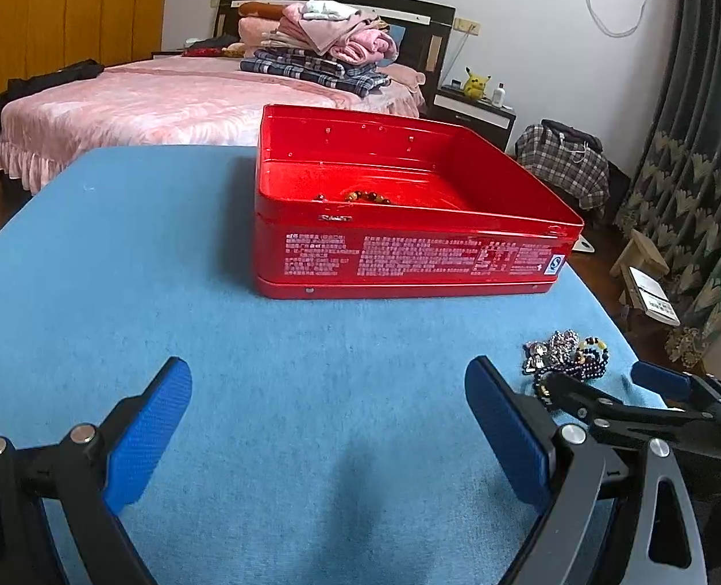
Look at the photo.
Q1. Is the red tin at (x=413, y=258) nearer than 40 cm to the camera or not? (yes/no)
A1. yes

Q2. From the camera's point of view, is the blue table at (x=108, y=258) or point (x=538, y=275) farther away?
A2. point (x=538, y=275)

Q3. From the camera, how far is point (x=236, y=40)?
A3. 188.7 cm

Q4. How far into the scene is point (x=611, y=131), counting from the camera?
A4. 170.6 cm

